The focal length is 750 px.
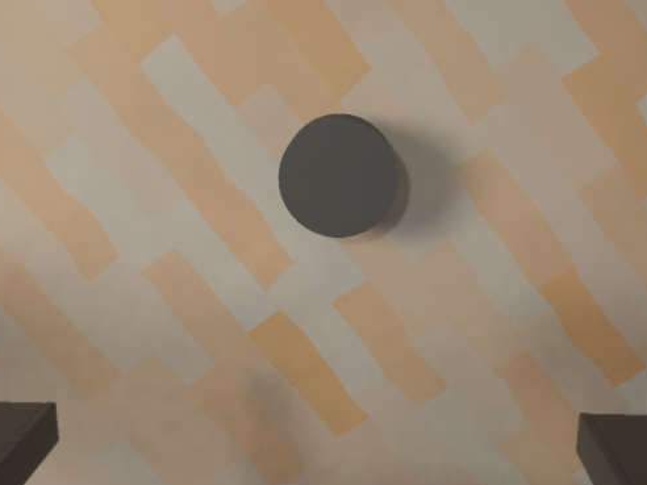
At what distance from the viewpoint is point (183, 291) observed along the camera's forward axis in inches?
12.90

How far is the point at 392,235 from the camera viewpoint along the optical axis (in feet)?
1.044

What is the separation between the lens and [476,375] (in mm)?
332

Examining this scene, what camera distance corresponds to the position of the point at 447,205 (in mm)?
314

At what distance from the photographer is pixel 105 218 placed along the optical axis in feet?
1.053

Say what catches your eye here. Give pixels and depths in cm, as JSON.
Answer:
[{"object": "cap", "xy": [338, 176], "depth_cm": 28.5}]

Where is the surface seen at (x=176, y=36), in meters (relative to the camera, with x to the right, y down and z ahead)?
(-0.058, -0.082, 0.302)

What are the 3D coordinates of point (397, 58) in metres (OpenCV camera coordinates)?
(0.030, -0.074, 0.300)

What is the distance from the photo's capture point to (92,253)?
0.325m

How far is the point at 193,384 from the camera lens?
0.338 metres

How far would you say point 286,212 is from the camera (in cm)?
31.8
